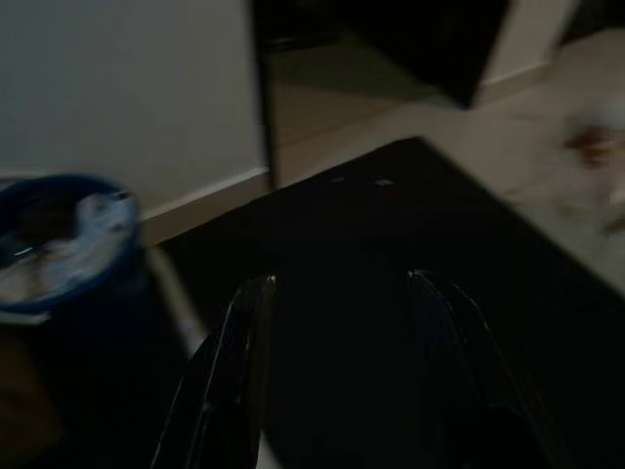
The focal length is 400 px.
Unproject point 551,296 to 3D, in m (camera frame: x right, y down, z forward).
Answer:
(0.535, 0.151, 0.881)

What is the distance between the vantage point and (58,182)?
720 mm

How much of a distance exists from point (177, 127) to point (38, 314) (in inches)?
17.27

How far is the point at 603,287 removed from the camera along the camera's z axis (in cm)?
89.7

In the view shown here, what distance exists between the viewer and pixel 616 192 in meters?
1.08

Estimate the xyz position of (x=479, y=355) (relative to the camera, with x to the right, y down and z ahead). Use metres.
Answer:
(0.031, 0.023, 0.073)

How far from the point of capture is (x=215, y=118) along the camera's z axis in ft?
2.85

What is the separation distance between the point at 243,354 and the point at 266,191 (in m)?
1.00

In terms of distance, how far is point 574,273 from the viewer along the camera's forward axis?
3.018 ft

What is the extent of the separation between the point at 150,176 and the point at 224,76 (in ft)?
0.88

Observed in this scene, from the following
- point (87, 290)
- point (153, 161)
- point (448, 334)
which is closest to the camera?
point (448, 334)

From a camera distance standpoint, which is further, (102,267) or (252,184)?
(252,184)

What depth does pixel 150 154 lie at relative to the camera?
0.84 meters

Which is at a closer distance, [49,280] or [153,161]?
[49,280]

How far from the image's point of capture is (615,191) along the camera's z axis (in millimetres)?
1087

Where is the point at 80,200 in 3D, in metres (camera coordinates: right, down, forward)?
(-0.429, -0.052, 0.732)

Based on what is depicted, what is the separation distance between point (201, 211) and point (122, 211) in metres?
0.29

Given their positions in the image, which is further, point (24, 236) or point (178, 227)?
point (178, 227)

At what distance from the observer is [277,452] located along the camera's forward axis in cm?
71.4

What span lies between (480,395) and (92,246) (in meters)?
0.71

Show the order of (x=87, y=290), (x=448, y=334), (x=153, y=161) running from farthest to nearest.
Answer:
(x=153, y=161)
(x=87, y=290)
(x=448, y=334)

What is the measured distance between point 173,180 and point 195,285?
0.25 meters

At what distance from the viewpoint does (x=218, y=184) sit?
3.215 ft
